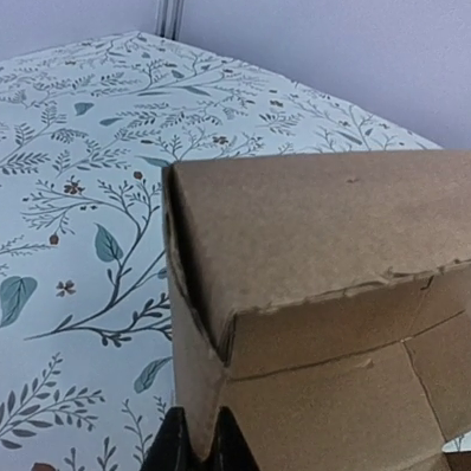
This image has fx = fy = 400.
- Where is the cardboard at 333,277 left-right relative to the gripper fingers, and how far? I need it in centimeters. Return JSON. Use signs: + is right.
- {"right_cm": 2}
